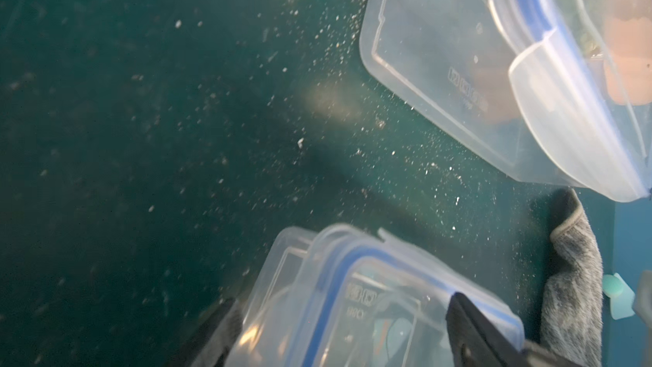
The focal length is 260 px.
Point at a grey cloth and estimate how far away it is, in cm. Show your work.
Pixel: (573, 300)
Edges: (550, 277), (602, 278)
Apparent size = sqrt((602 - 550)^2 + (278 - 277)^2) = 52 px
True size ≈ 5.8 cm
Depth = focal length * true size / apparent size = 260 * 5.8 / 52 = 29.0 cm
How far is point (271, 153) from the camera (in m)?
0.113
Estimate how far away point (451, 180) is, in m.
0.189
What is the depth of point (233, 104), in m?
0.105
